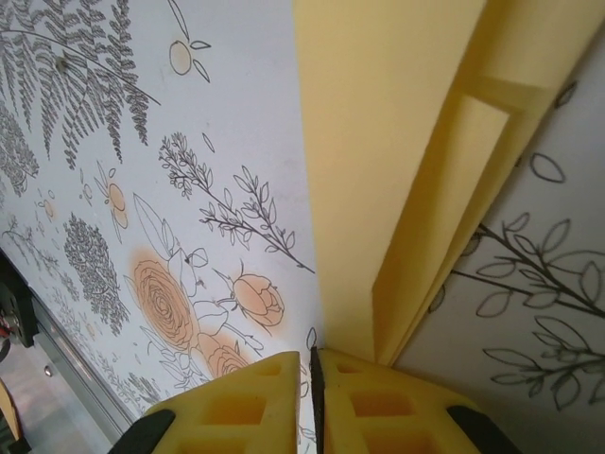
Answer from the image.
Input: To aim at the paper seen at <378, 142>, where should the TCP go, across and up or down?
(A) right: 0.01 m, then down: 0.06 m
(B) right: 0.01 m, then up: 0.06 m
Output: B
